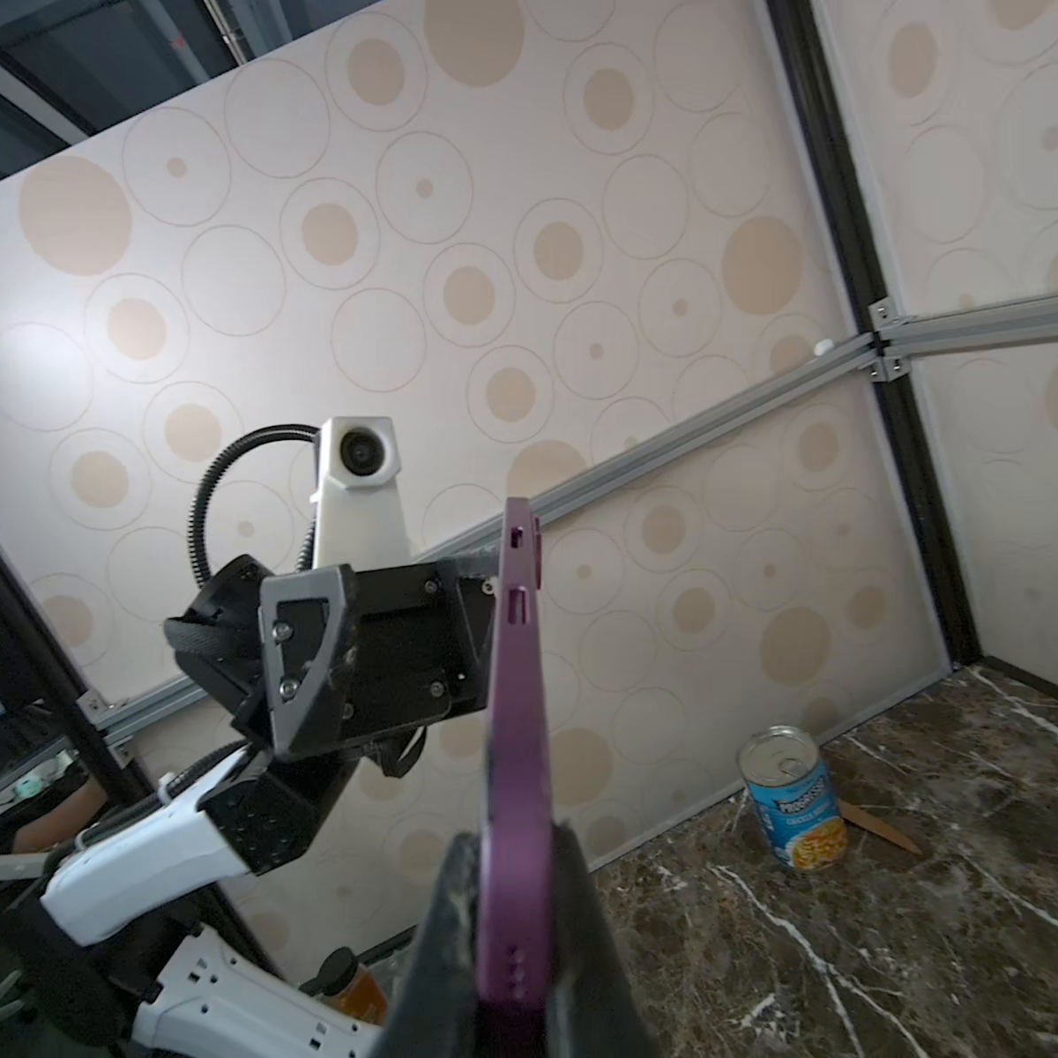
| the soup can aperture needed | 8.0 cm |
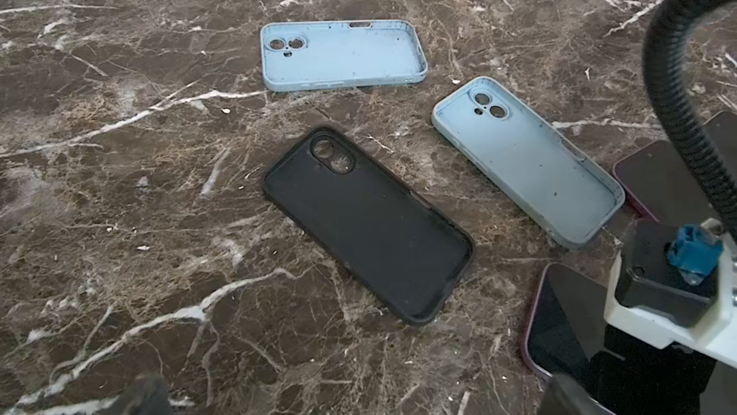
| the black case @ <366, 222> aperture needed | 7.6 cm |
